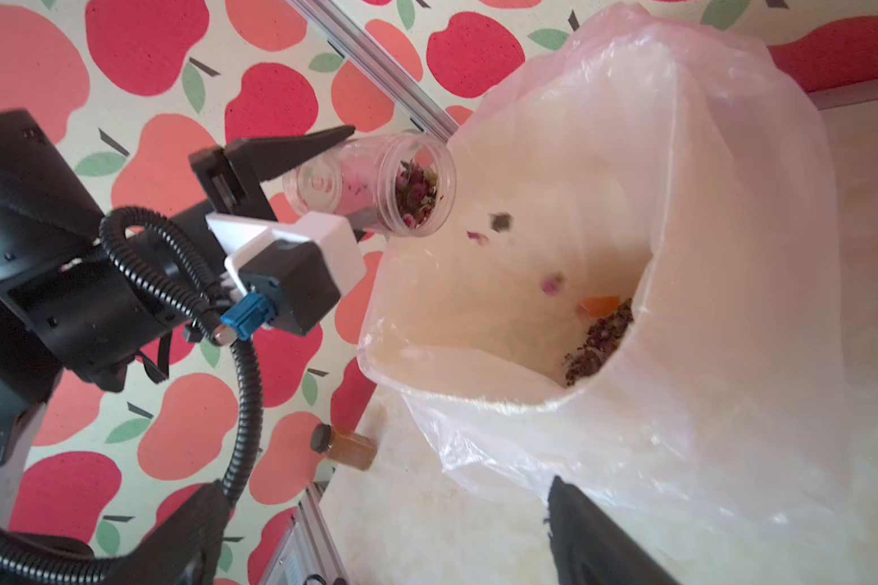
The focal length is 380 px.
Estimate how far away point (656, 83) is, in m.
0.209
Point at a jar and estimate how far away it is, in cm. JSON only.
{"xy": [382, 180], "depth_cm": 18.2}
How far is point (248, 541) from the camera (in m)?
0.755
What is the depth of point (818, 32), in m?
0.353
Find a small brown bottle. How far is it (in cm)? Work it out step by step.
Position in the image: (337, 442)
Edges: (312, 436), (374, 456)
Size in pixels = sqrt((374 - 312)**2 + (456 - 436)**2) = 65 px
True size ~ 11.4 cm
Depth = focal length * true size / size in pixels = 380 * 11.4 / 65 = 66.6 cm
